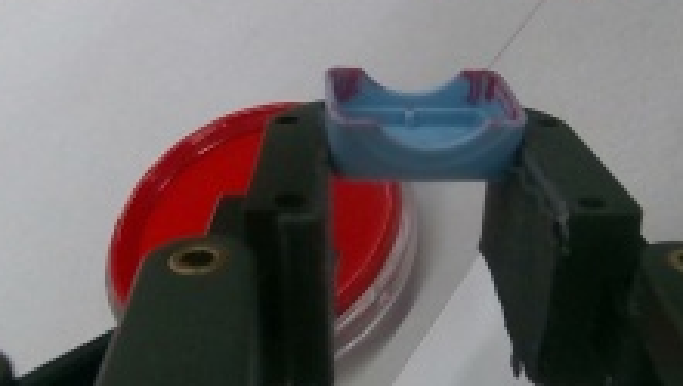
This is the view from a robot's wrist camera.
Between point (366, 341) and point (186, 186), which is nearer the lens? point (366, 341)
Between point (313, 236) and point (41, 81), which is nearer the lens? point (313, 236)
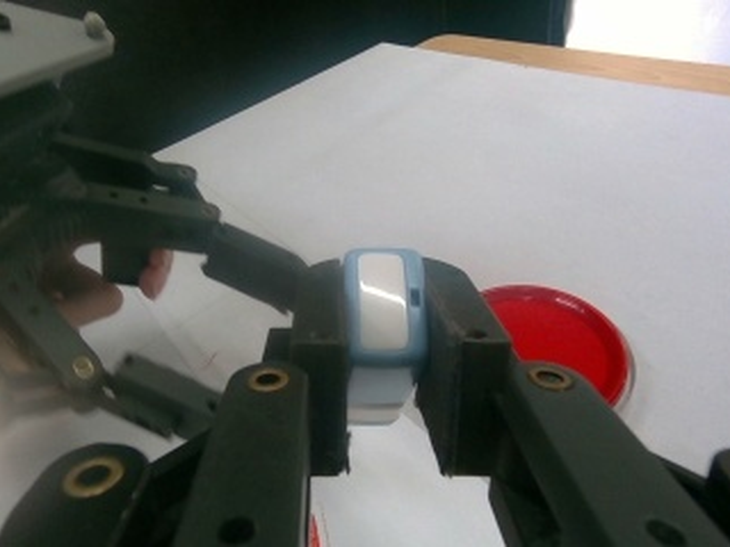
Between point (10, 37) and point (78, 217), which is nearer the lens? point (10, 37)
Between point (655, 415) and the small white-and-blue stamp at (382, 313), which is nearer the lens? small white-and-blue stamp at (382, 313)
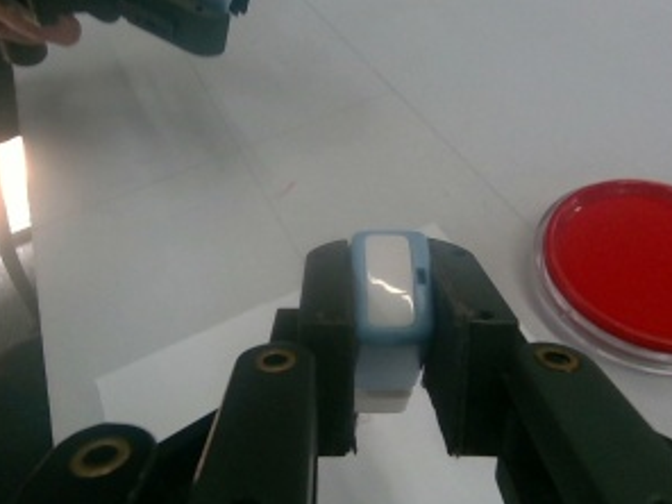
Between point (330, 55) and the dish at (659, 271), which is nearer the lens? dish at (659, 271)
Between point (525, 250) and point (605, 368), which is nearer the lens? point (605, 368)
